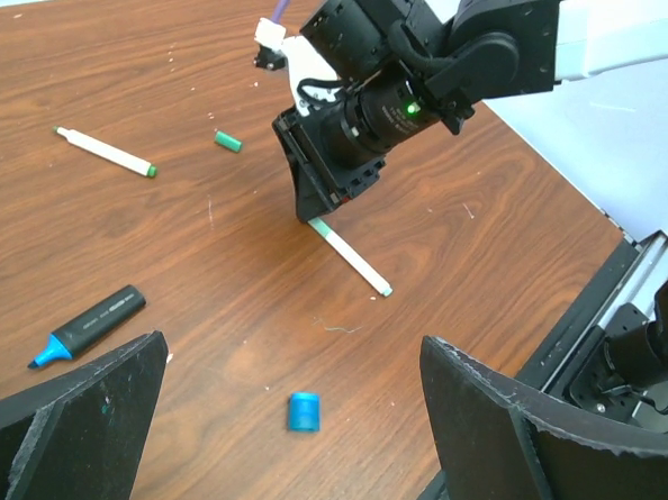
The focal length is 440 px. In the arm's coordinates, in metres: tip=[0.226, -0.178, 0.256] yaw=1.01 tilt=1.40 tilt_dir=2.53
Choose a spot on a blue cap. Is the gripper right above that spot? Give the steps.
Blue cap: at (304, 407)
Going straight down, the gripper lands at: (220, 459)
Gap right in the image ≈ 0.064 m
Gap up in the image ≈ 0.043 m
Image right, in the arm's axes = (cos(yaw), sin(yaw)) = (cos(1.01), sin(1.01)) = (0.532, 0.847)
Image up, in the arm's axes = (-sin(yaw), cos(yaw)) = (-0.847, 0.532)
Move = gap right * image right + gap up * image up = 0.064 * (0.532, 0.847) + 0.043 * (-0.847, 0.532) = (-0.002, 0.077) m
Target = tip + move = (0.226, -0.178) + (-0.002, 0.077) = (0.224, -0.101) m
Length of the move = sqrt((-0.002)^2 + 0.077^2) = 0.077 m
Lined up (within 0.02 m)? 0.077 >= 0.02, so no
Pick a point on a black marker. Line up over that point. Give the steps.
Black marker: at (104, 317)
Going straight down, the gripper lands at: (220, 459)
Gap right in the image ≈ -0.108 m
Gap up in the image ≈ 0.102 m
Image right, in the arm's axes = (cos(yaw), sin(yaw)) = (cos(1.01), sin(1.01)) = (0.532, 0.847)
Image up, in the arm's axes = (-sin(yaw), cos(yaw)) = (-0.847, 0.532)
Move = gap right * image right + gap up * image up = -0.108 * (0.532, 0.847) + 0.102 * (-0.847, 0.532) = (-0.144, -0.037) m
Target = tip + move = (0.226, -0.178) + (-0.144, -0.037) = (0.082, -0.215) m
Length of the move = sqrt((-0.144)^2 + (-0.037)^2) = 0.149 m
Lined up to begin with (within 0.02 m)? 0.149 >= 0.02, so no
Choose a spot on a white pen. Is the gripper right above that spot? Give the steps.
White pen: at (122, 157)
Going straight down, the gripper lands at: (220, 459)
Gap right in the image ≈ -0.133 m
Gap up in the image ≈ 0.283 m
Image right, in the arm's axes = (cos(yaw), sin(yaw)) = (cos(1.01), sin(1.01)) = (0.532, 0.847)
Image up, in the arm's axes = (-sin(yaw), cos(yaw)) = (-0.847, 0.532)
Move = gap right * image right + gap up * image up = -0.133 * (0.532, 0.847) + 0.283 * (-0.847, 0.532) = (-0.310, 0.038) m
Target = tip + move = (0.226, -0.178) + (-0.310, 0.038) = (-0.084, -0.140) m
Length of the move = sqrt((-0.310)^2 + 0.038^2) = 0.312 m
Lined up (within 0.02 m)? 0.312 >= 0.02, so no
